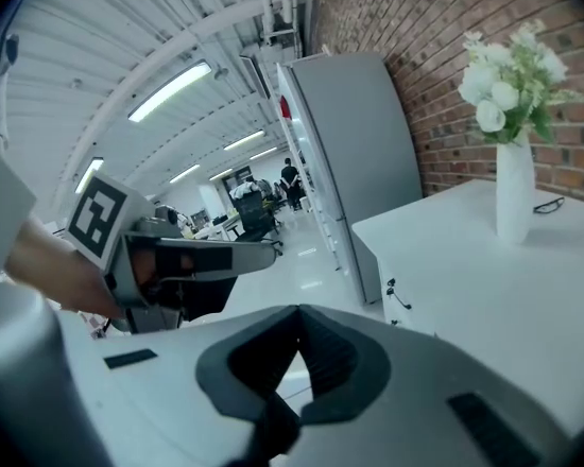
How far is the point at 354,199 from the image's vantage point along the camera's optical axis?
2.453 ft

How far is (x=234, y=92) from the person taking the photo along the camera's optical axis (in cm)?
229.8

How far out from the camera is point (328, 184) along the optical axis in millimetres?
724

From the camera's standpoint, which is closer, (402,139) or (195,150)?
(402,139)

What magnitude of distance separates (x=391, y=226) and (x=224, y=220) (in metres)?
2.34

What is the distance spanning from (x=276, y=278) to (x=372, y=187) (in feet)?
4.77

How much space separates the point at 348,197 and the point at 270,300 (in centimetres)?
122.8

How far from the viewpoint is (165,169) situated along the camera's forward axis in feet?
12.07

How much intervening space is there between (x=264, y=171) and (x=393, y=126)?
3626 millimetres

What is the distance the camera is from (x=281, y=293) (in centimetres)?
154.2

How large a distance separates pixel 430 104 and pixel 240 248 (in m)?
0.95

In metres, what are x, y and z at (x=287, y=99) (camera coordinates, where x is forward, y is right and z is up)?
(0.696, -0.033, 0.711)

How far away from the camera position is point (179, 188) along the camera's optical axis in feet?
12.90

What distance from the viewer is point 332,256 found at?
1.50 metres

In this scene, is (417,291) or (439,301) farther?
(417,291)

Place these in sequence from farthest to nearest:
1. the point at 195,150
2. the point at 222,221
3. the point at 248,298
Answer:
the point at 195,150 → the point at 222,221 → the point at 248,298

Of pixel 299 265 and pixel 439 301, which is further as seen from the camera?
pixel 299 265

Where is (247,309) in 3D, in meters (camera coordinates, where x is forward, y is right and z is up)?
(1.506, -0.438, -0.752)

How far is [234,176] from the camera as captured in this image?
390.5 centimetres

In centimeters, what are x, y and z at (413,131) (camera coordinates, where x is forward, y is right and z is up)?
(64.7, 66.4, 55.7)

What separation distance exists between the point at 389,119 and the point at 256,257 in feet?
2.96

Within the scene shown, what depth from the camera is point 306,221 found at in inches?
130.96

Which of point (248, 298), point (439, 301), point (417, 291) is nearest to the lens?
point (439, 301)
